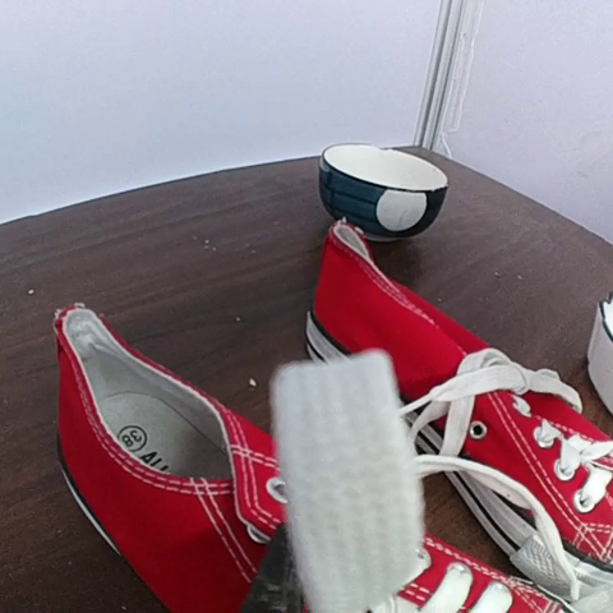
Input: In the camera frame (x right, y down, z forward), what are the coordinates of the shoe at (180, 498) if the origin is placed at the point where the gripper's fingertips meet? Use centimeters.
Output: [-3.5, -0.3, 1.7]
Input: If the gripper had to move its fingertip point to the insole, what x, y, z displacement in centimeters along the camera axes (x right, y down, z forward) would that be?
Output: [-5.5, -1.4, 5.1]
